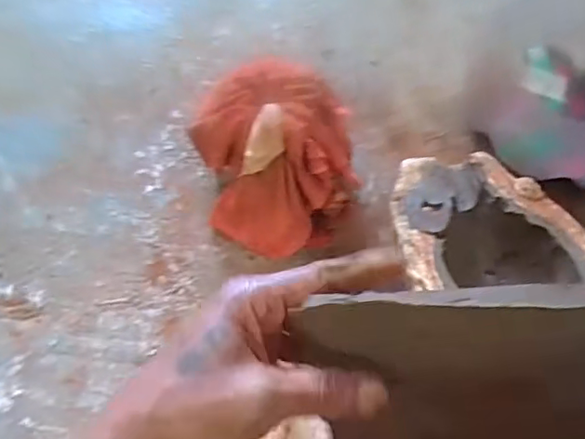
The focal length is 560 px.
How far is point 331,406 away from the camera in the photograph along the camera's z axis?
255mm

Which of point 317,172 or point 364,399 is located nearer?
point 364,399

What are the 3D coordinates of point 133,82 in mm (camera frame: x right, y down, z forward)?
(-197, -170, 689)

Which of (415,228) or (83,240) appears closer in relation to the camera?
(415,228)

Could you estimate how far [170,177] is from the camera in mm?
627

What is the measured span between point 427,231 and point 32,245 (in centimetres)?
40.1

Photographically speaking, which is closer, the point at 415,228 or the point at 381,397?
the point at 381,397

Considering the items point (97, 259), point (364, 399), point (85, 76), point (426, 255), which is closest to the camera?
point (364, 399)

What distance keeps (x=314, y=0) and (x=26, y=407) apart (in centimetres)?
61.7

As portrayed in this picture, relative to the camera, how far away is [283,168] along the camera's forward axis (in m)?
0.529

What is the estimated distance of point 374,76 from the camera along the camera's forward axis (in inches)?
28.58

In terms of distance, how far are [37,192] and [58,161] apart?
0.142 feet

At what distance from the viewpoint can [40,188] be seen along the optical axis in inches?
24.12

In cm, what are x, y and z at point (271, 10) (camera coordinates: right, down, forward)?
(-3.0, -29.0, 77.2)

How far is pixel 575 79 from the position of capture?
68.5cm

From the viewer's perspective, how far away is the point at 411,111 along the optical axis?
27.51 inches

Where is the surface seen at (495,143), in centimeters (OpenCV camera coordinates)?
(22.6, -8.5, 62.1)

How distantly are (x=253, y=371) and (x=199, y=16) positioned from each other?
2.037 ft

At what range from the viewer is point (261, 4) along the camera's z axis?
0.780 meters

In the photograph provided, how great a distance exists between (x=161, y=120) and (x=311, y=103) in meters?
0.220

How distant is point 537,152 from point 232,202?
0.334m

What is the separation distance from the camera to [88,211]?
0.601 metres

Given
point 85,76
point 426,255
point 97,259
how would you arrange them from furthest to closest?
point 85,76 > point 97,259 > point 426,255
